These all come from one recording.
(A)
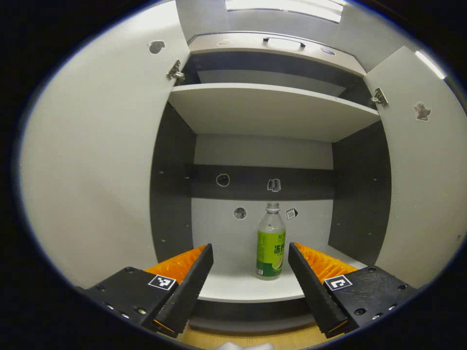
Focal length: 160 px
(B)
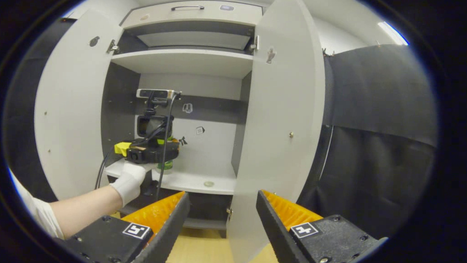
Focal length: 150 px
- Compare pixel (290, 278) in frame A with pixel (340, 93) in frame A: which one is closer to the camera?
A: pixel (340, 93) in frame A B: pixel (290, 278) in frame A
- B: pixel (290, 278) in frame A
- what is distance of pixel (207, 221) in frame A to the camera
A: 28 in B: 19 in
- B: 19 in
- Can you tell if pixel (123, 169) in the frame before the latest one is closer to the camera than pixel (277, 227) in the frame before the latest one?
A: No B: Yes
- B: Yes
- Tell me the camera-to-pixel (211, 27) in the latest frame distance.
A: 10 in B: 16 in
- B: 16 in
